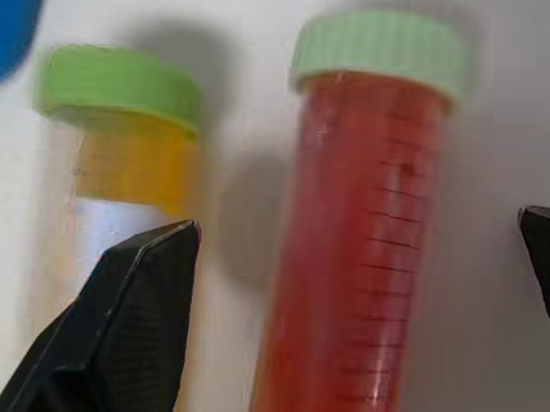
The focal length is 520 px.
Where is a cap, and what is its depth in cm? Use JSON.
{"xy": [397, 43], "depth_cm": 8.6}
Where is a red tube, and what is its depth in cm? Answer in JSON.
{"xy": [369, 147], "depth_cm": 8.7}
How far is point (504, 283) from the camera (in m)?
0.10
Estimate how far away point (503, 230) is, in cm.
10.3
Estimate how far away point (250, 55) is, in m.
0.11
